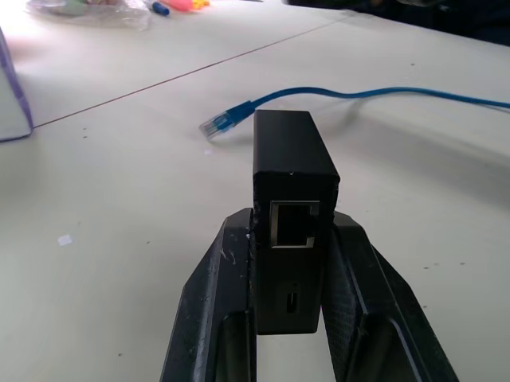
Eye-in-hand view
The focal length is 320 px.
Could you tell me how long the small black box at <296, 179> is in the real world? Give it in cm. 6.8 cm
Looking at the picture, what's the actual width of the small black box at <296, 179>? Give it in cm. 1.9 cm
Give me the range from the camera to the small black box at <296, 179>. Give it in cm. 7.3 cm
